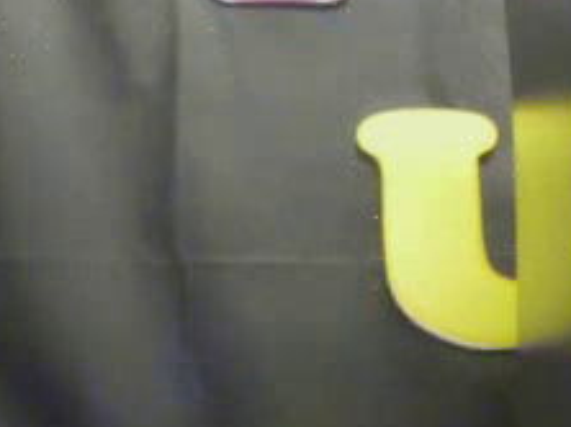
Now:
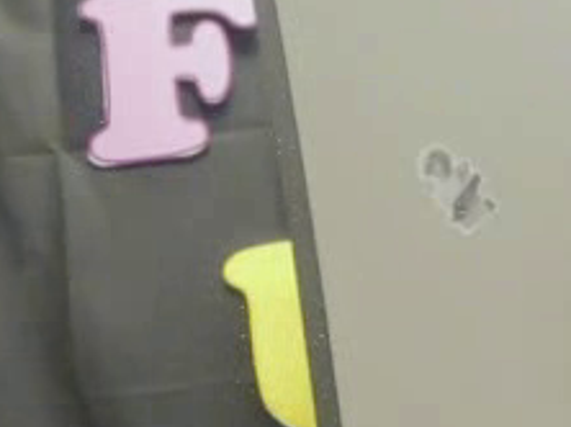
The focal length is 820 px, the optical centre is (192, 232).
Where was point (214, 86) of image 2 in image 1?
out of view
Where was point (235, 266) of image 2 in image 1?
[370, 129]
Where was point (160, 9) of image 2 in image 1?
out of view
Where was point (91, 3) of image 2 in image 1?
out of view
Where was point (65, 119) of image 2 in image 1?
out of view
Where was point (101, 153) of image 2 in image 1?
out of view
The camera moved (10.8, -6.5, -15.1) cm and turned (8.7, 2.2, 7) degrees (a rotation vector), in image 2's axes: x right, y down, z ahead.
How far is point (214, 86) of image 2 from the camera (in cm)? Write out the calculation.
Match in image 1: out of view, so can't triangulate
Depth by eye ≈ 118.7 cm
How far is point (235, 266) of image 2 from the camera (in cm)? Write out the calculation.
Match in image 1: (370, 129)
Lens distortion: too large to triangulate
Depth by eye ≈ 107.1 cm
